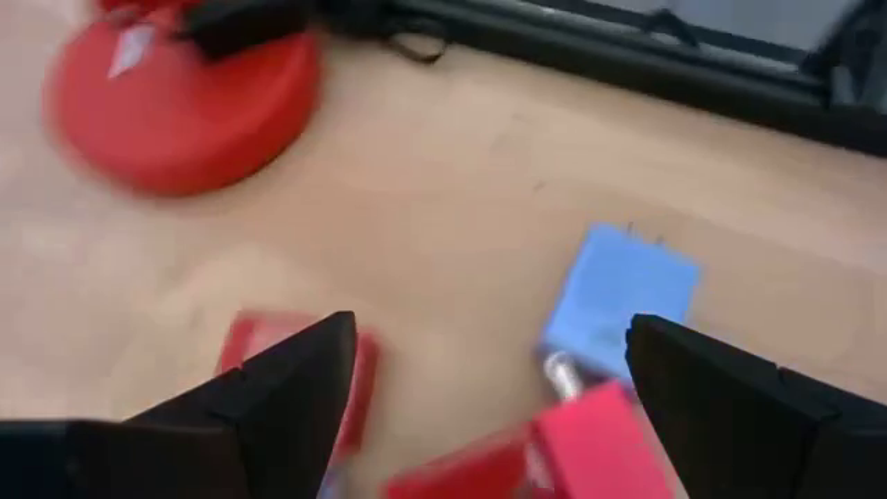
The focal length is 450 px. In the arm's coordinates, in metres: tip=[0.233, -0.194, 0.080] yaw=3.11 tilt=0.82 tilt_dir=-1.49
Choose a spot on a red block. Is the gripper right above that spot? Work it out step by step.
Red block: at (363, 383)
Where the gripper would land: (495, 385)
Error right in the picture: about -0.053 m
Error up in the picture: about 0.000 m
Picture right, in the arm's axes = (cos(yaw), sin(yaw)) = (cos(3.11), sin(3.11)) = (-1.000, 0.032)
Picture up, in the arm's axes = (-sin(yaw), cos(yaw)) = (-0.032, -1.000)
Move = error right * picture right + error up * picture up = -0.053 * (-1.000, 0.032) + 0.000 * (-0.032, -1.000) = (0.053, -0.002) m
Target = tip + move = (0.233, -0.194) + (0.053, -0.002) = (0.286, -0.196) m
Distance to move = sqrt(0.053^2 + (-0.002)^2) = 0.053 m
Lined up (within 0.02 m)? 0.053 >= 0.02, so no
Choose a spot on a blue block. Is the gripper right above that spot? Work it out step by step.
Blue block: at (617, 297)
Where the gripper would land: (495, 385)
Error right in the picture: about 0.047 m
Error up in the picture: about 0.027 m
Picture right, in the arm's axes = (cos(yaw), sin(yaw)) = (cos(3.11), sin(3.11)) = (-1.000, 0.032)
Picture up, in the arm's axes = (-sin(yaw), cos(yaw)) = (-0.032, -1.000)
Move = error right * picture right + error up * picture up = 0.047 * (-1.000, 0.032) + 0.027 * (-0.032, -1.000) = (-0.048, -0.025) m
Target = tip + move = (0.233, -0.194) + (-0.048, -0.025) = (0.185, -0.219) m
Distance to move = sqrt((-0.048)^2 + (-0.025)^2) = 0.054 m
Lined up (within 0.02 m)? 0.054 >= 0.02, so no
